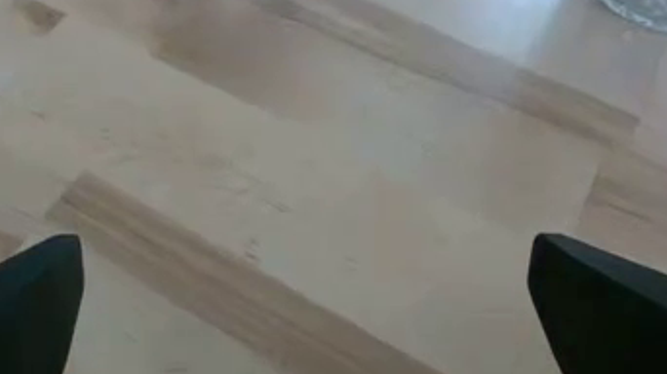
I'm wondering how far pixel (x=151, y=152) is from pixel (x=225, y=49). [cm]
4.4
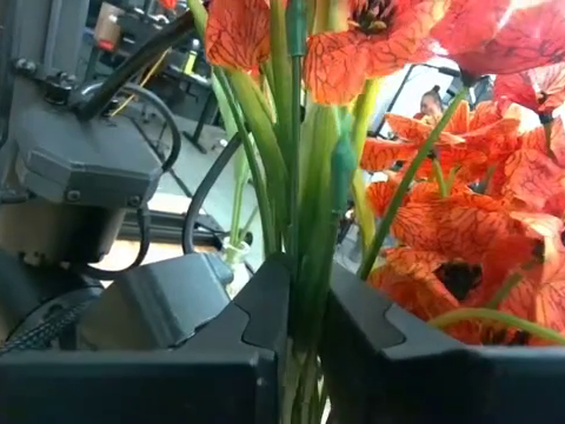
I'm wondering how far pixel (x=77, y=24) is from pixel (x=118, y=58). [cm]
387.6
